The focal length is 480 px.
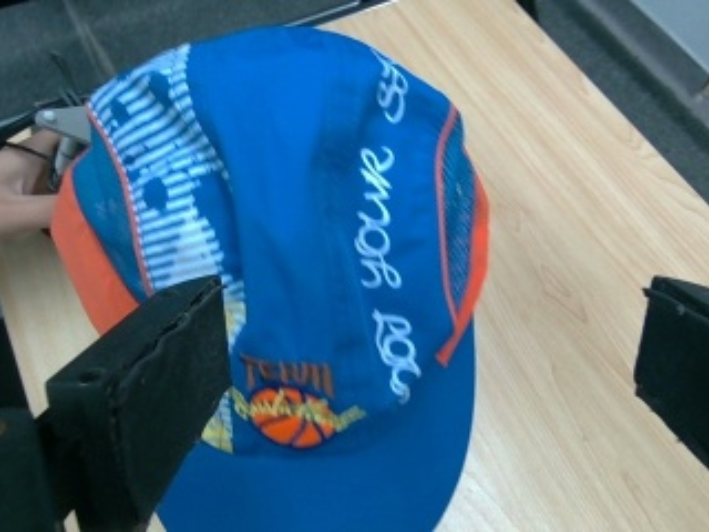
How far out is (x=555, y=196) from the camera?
1.473 feet

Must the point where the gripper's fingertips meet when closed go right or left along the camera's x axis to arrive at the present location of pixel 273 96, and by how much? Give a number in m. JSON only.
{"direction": "left", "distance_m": 0.043}

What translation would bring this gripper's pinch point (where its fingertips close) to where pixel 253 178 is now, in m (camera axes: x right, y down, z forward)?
(-0.048, -0.034, 0.042)

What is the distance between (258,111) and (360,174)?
0.125 ft

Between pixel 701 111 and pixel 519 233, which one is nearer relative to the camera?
pixel 519 233

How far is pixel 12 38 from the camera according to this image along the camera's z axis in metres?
1.324

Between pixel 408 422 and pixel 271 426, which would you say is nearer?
pixel 271 426

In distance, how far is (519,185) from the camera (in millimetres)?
453

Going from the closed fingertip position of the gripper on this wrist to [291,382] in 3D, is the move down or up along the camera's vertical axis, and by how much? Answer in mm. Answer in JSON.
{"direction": "down", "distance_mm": 33}

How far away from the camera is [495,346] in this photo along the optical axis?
0.386m

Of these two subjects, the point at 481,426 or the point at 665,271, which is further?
the point at 665,271

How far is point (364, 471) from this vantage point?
0.672 ft

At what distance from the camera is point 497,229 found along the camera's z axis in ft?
1.420

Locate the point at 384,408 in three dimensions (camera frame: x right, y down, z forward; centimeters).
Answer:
(1.1, 5.2, 17.4)

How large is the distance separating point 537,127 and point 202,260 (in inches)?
16.61

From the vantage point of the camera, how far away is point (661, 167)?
1.528 feet

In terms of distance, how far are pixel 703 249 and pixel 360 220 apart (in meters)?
0.417

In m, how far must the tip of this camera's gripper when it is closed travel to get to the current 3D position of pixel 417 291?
0.059

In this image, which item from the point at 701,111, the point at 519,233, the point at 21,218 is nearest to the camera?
the point at 21,218

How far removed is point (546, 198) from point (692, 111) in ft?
3.902

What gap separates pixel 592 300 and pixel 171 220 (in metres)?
0.360

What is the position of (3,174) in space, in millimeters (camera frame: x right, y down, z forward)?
(-226, -60, 327)

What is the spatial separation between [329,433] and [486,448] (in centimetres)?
22.1

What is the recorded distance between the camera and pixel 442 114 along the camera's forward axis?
175 mm

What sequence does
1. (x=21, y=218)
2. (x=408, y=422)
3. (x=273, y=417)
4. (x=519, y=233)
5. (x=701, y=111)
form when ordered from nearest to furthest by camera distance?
(x=273, y=417)
(x=408, y=422)
(x=21, y=218)
(x=519, y=233)
(x=701, y=111)

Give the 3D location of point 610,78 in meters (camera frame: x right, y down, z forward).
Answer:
(0.737, -0.540, 1.328)

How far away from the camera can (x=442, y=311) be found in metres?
0.174
